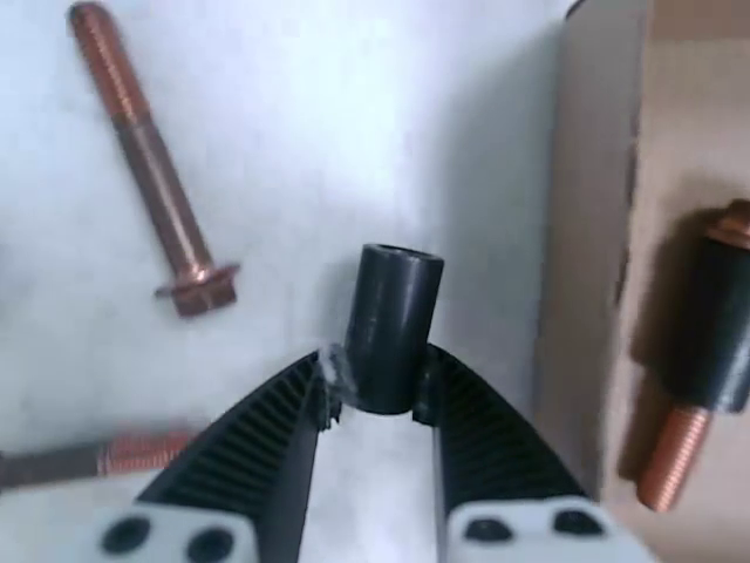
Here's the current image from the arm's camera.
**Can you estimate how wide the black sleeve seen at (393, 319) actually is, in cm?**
1.8 cm.

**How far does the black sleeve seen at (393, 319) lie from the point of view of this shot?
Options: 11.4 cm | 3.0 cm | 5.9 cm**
11.4 cm

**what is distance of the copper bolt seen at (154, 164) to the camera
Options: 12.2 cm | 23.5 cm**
12.2 cm

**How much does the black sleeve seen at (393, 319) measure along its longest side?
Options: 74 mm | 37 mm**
37 mm

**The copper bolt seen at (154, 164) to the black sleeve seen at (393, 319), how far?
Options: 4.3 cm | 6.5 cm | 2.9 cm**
6.5 cm

